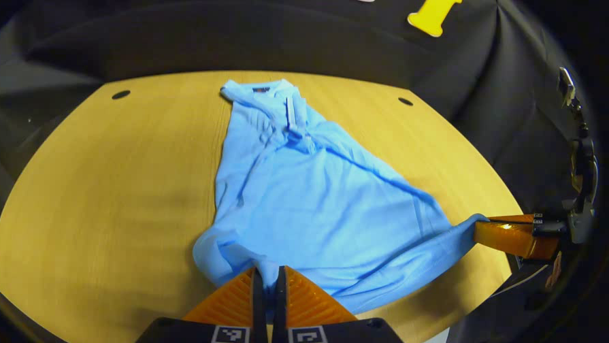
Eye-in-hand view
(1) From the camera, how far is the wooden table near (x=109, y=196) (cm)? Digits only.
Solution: 19.4
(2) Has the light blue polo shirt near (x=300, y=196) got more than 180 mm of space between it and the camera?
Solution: yes
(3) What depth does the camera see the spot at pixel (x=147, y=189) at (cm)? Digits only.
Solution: 21.8
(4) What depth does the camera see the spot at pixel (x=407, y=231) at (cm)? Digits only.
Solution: 24.1
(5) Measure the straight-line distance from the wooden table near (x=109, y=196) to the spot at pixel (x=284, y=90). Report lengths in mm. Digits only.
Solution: 410
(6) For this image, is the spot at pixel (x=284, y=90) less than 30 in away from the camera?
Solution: yes
